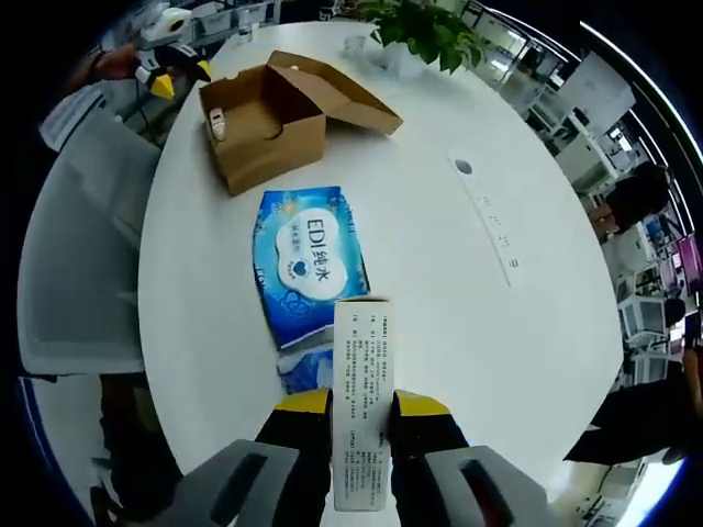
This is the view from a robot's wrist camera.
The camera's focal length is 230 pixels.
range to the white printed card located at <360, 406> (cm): 9.1
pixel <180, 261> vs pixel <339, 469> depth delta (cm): 16.6
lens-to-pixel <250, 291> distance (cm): 25.9
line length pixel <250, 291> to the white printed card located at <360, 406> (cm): 22.0
